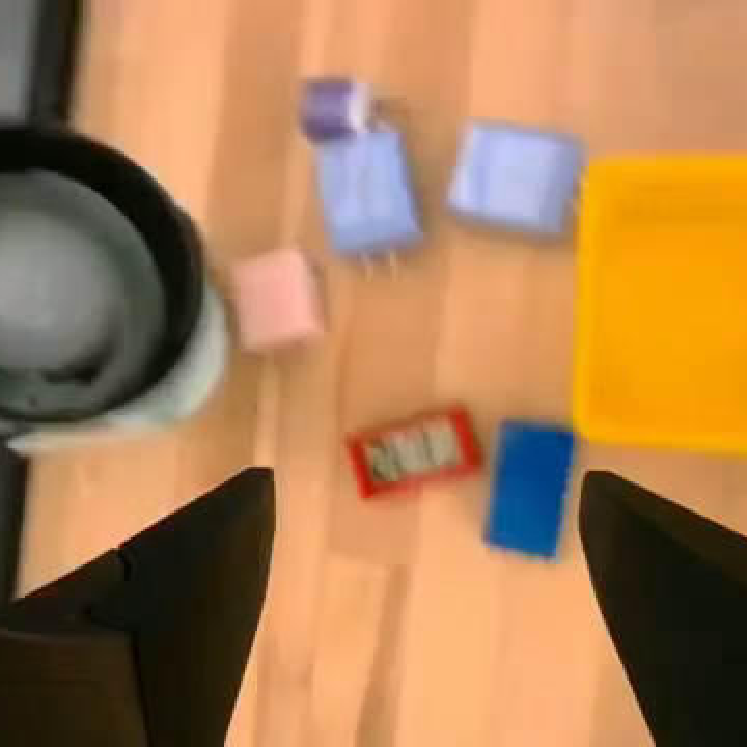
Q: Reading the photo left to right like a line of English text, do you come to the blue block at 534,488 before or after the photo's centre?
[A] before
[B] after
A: [B]
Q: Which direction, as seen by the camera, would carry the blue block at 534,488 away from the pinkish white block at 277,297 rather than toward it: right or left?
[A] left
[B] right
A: [B]
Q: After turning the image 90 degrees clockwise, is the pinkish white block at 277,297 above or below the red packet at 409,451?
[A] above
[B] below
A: [A]
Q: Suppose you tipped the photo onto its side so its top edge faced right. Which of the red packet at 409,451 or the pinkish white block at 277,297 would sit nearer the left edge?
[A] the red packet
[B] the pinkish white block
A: [A]
